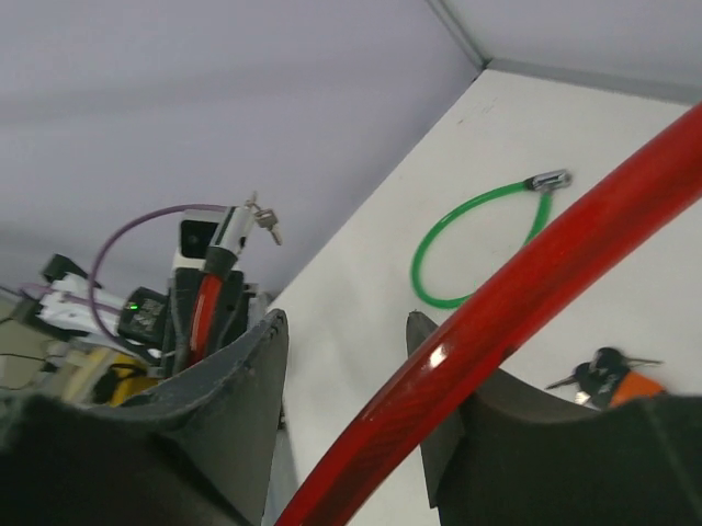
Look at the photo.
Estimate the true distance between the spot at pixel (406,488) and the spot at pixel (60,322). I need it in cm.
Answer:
45.6 cm.
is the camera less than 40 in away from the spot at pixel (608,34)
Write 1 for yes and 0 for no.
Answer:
1
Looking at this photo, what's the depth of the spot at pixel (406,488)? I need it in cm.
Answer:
49.1 cm.
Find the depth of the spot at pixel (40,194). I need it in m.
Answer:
0.793 m.
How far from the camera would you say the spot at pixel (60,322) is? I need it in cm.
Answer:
51.0 cm.
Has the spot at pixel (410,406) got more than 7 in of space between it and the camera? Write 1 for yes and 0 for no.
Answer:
0
